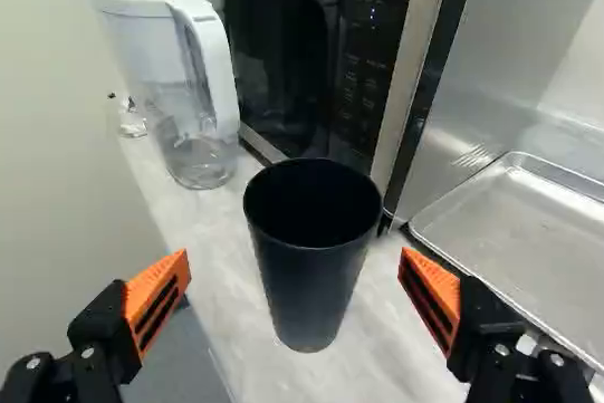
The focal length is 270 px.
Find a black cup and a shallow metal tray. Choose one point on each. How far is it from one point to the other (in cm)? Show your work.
Black cup: pixel (312, 209), depth ≈ 22.9 cm
Shallow metal tray: pixel (547, 234), depth ≈ 34.9 cm
Difference across the image ≈ 32.7 cm
Depth difference = 34.9 − 22.9 = 12.0 cm
Straight-line distance = √(difference across the image² + depth difference²) = √(32.7² + 12.0²) = 34.8 cm
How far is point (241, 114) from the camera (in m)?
0.455
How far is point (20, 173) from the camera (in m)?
0.623
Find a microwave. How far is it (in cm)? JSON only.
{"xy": [342, 13], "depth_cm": 21.4}
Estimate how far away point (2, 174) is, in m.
0.604
